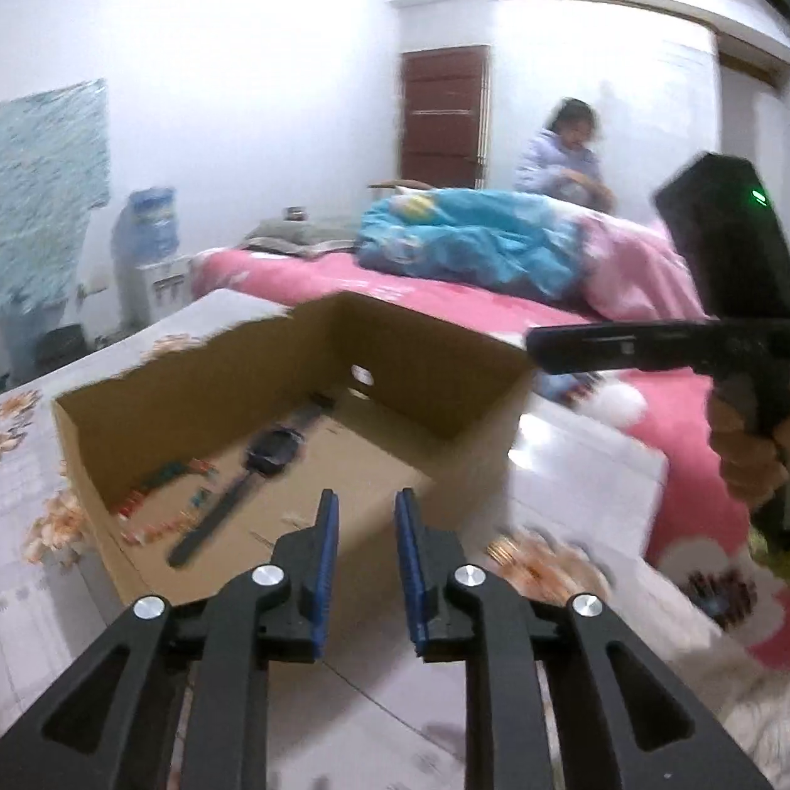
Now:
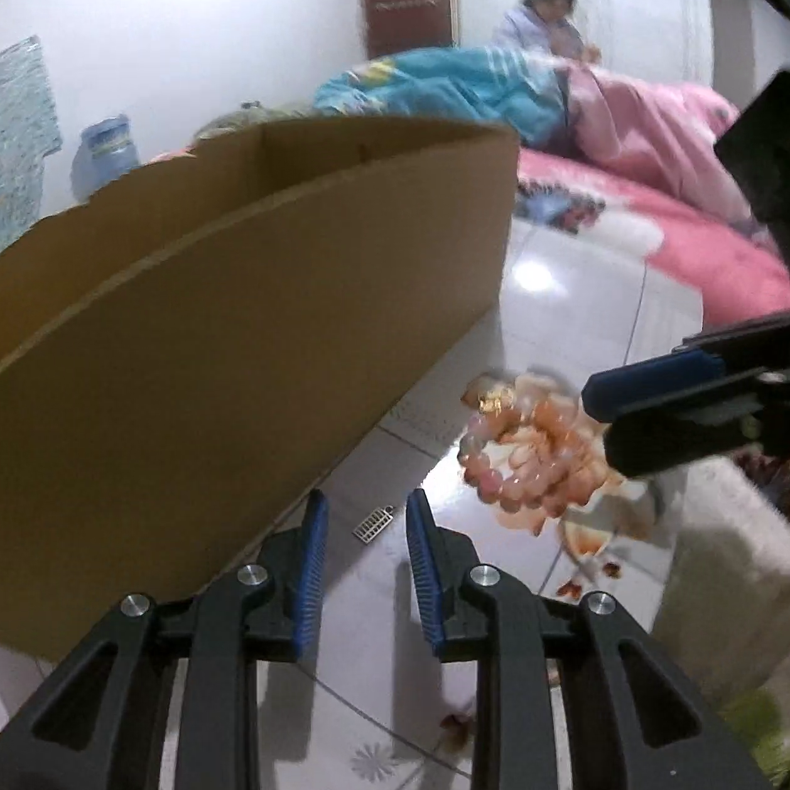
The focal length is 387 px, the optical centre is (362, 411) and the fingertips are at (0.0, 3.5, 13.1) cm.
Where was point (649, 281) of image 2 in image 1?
[626, 449]
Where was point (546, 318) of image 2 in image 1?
[543, 487]
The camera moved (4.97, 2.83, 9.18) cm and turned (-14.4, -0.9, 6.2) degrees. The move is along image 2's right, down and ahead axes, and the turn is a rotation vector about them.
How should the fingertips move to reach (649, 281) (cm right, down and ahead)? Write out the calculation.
Same point in image 1: (626, 449)
Lens distortion: too large to triangulate
Depth: about 21.9 cm
Right of the camera: about 21.5 cm
Down from the camera: about -9.8 cm
From the fingertips = (right, down, depth) - fingertips = (21.5, -9.8, 21.9) - (0.0, 3.5, 13.1) = (21.5, -13.3, 8.8) cm
Would closing now pinch that exact spot? no
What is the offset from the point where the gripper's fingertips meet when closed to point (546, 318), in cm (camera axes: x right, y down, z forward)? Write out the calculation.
Same point in image 1: (543, 487)
Lens distortion: too large to triangulate
Depth: about 21.9 cm
Right of the camera: about 11.6 cm
Down from the camera: about -5.9 cm
From the fingertips = (right, down, depth) - fingertips = (11.6, -5.9, 21.9) - (0.0, 3.5, 13.1) = (11.6, -9.4, 8.8) cm
Would closing now pinch that exact spot? no
